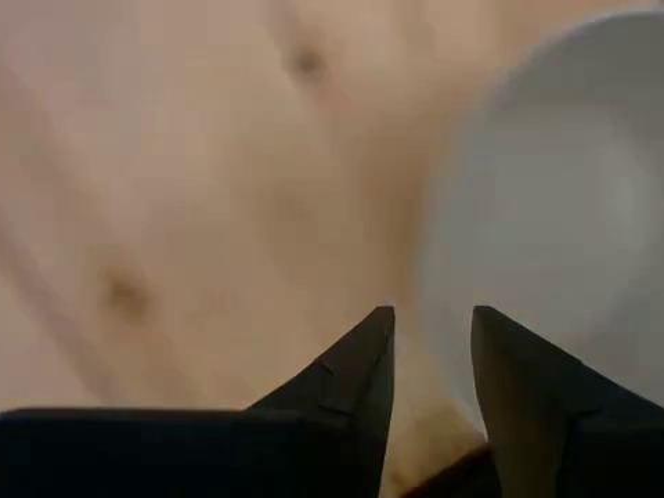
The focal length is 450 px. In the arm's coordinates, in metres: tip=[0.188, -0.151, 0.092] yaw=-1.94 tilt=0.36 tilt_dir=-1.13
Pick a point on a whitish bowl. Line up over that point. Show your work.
Whitish bowl: pixel (619, 208)
Going straight down, the gripper lands at: (355, 275)
Gap right in the image ~ 0.134 m
Gap up in the image ~ 0.031 m
Image right, in the arm's axes = (cos(yaw), sin(yaw)) = (cos(-1.94), sin(-1.94)) = (-0.361, -0.933)
Image up, in the arm's axes = (-sin(yaw), cos(yaw)) = (0.933, -0.361)
Move = gap right * image right + gap up * image up = 0.134 * (-0.361, -0.933) + 0.031 * (0.933, -0.361) = (-0.019, -0.136) m
New position = tip + move = (0.188, -0.151) + (-0.019, -0.136) = (0.169, -0.287) m
Length of the move = sqrt((-0.019)**2 + (-0.136)**2) = 0.137 m
Lined up before moving (within 0.02 m)? 0.137 >= 0.02, so no
